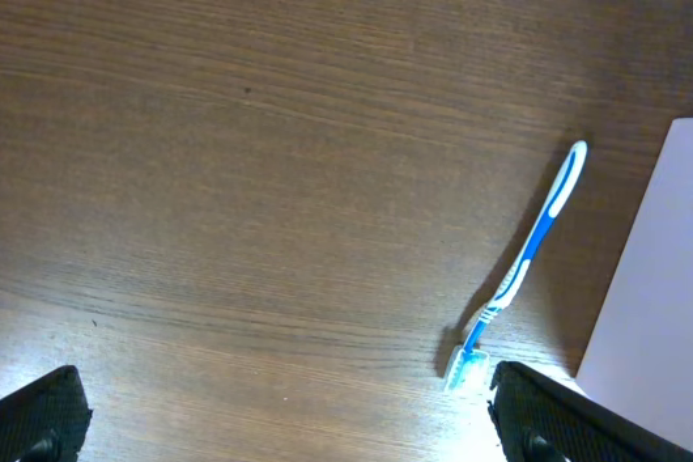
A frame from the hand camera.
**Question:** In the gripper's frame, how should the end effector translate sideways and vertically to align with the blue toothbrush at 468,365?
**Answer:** right 4.9 inches / down 5.6 inches

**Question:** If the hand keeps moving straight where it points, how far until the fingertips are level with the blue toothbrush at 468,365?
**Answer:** 6.3 inches

